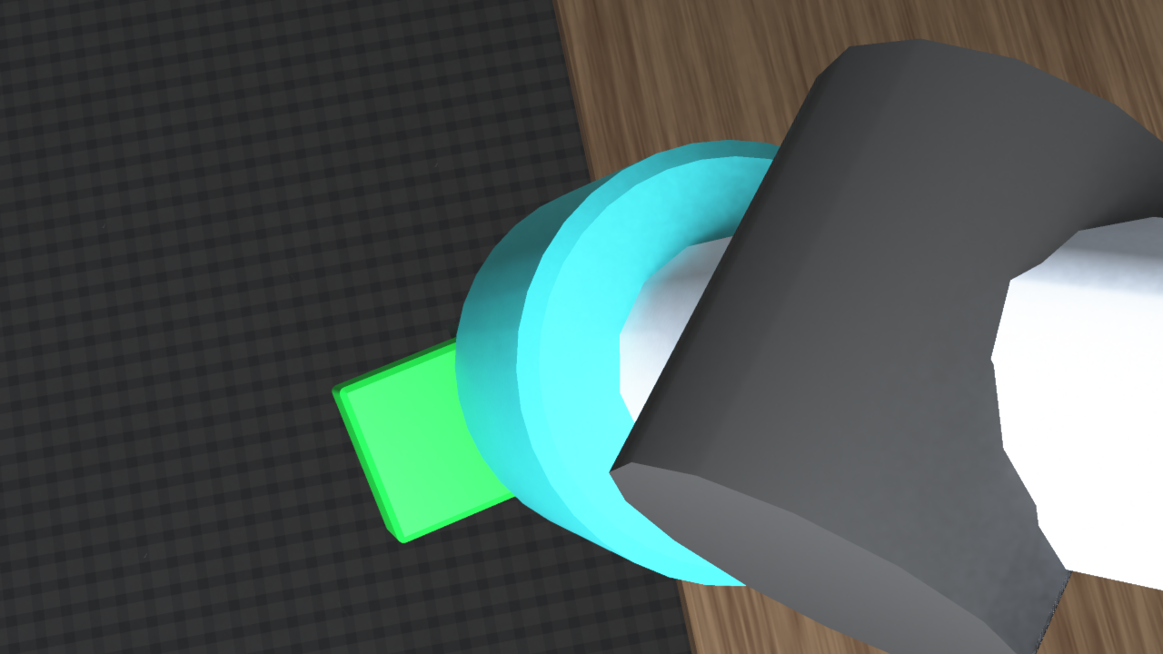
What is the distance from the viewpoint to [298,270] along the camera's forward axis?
1.45 metres

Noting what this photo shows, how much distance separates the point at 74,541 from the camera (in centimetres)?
138.6

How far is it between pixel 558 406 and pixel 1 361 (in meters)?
1.25

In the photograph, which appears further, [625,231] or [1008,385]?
[625,231]

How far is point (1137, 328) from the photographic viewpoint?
0.583 ft

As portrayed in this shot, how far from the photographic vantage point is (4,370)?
142.7 centimetres

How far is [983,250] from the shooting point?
0.616ft

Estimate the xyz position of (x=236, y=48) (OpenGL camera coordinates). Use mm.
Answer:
(-297, 240, -1509)

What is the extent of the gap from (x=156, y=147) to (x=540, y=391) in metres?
1.27

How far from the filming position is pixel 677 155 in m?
0.28

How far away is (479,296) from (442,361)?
0.03m

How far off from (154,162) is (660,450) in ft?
4.42

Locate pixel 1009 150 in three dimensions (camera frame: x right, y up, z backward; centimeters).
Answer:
(4.7, 1.9, -19.1)

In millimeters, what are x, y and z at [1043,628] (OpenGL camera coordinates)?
(51, -33, -192)

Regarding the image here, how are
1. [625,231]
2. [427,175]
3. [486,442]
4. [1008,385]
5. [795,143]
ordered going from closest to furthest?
[1008,385], [795,143], [625,231], [486,442], [427,175]

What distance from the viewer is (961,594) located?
0.593 ft

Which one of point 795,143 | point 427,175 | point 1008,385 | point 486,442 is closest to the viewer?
point 1008,385

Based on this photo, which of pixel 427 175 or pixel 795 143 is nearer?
pixel 795 143

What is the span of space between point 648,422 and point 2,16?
1441mm

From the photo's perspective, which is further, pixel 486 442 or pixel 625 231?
pixel 486 442

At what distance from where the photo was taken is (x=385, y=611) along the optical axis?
4.494ft

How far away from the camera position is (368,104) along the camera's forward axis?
1.49m

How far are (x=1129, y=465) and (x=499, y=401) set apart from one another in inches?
5.41
